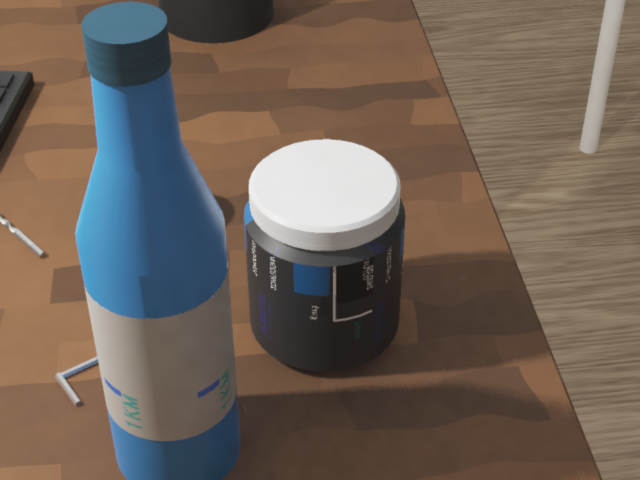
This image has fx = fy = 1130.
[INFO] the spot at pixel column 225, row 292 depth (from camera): 47 cm.
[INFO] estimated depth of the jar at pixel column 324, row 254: 53 cm.
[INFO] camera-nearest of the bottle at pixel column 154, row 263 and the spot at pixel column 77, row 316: The bottle at pixel column 154, row 263.
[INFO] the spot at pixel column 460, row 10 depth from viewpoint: 221 cm.
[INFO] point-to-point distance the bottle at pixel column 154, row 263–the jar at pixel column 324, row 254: 12 cm.
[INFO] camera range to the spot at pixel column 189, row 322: 46 cm.
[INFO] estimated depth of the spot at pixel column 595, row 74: 176 cm.
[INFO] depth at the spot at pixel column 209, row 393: 49 cm.
